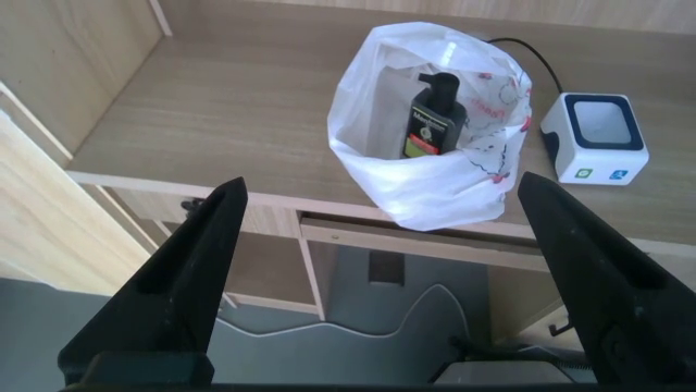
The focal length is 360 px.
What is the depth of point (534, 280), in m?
0.808
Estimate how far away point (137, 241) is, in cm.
68.8
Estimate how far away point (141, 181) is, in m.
0.486
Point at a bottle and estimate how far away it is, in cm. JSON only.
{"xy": [438, 118], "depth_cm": 42.0}
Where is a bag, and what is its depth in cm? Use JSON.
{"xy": [436, 191], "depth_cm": 40.0}
